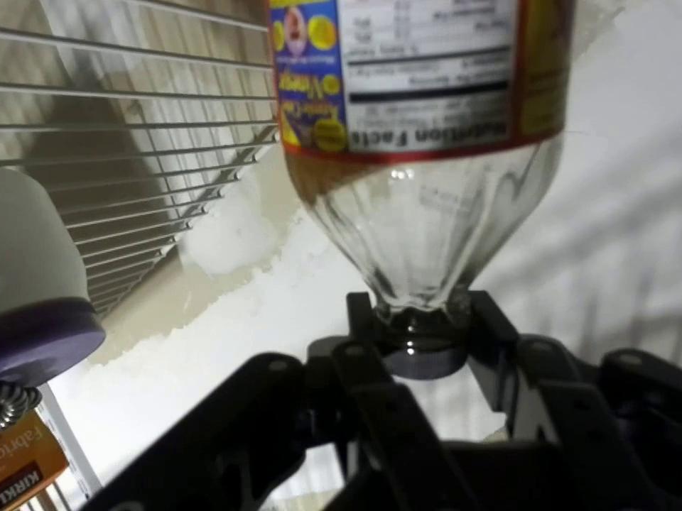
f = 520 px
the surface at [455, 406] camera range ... 15.6 inches
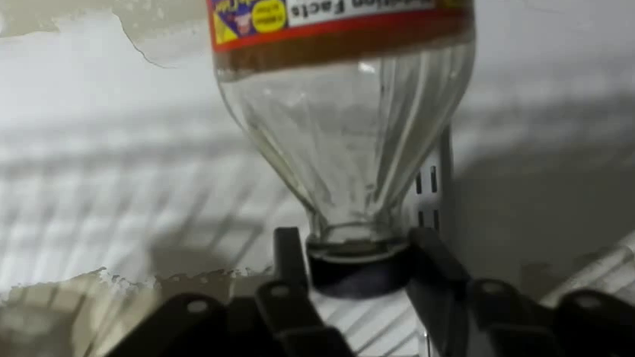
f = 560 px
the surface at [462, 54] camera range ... 5.7 inches
